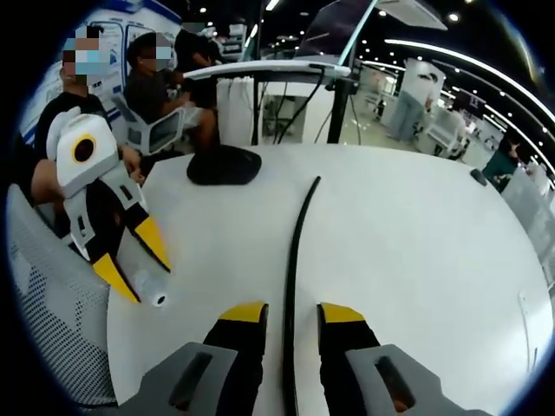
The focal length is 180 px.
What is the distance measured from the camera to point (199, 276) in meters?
0.135

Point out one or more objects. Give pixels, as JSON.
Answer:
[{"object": "cable", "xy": [294, 246]}]

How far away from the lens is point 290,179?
0.235 meters

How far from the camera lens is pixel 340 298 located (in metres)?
0.132

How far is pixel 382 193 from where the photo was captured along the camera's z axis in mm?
234

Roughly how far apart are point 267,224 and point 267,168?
10.2 centimetres

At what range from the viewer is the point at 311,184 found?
0.232m

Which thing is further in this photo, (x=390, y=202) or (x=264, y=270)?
(x=390, y=202)

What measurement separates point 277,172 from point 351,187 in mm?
103

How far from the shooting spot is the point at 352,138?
92.95 inches

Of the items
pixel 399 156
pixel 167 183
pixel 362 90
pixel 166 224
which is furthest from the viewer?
pixel 362 90

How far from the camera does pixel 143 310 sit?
10.4 cm

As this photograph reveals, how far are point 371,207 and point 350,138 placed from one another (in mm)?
2539

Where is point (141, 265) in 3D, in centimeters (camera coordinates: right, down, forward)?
(-13.5, 4.8, 13.2)

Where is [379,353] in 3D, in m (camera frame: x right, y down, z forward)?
(0.032, 0.046, 0.043)

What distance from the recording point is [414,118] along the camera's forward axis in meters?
2.142

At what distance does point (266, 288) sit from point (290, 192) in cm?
11.9

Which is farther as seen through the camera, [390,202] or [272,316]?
[390,202]
